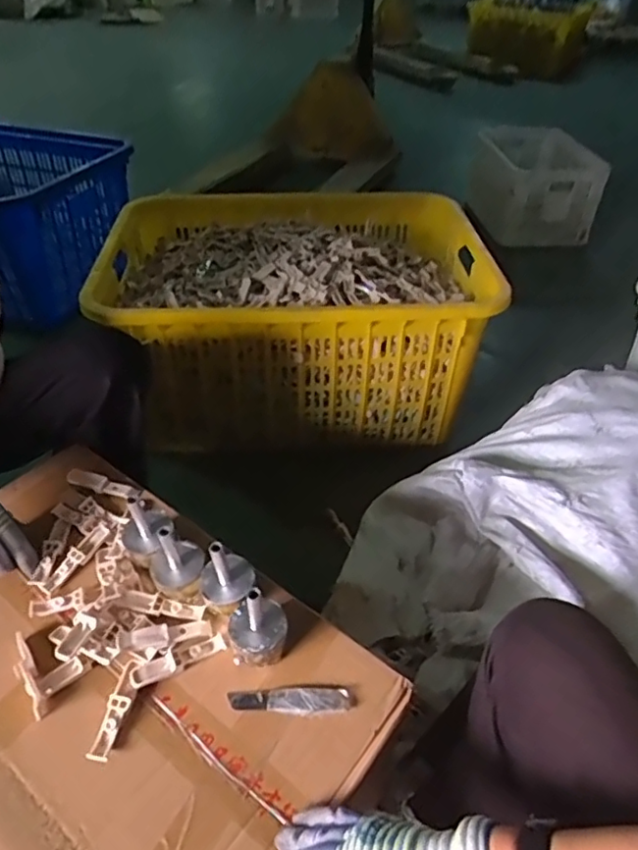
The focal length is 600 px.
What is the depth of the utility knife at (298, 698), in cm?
61.4
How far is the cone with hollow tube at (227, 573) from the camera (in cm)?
66.6
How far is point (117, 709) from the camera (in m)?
0.603
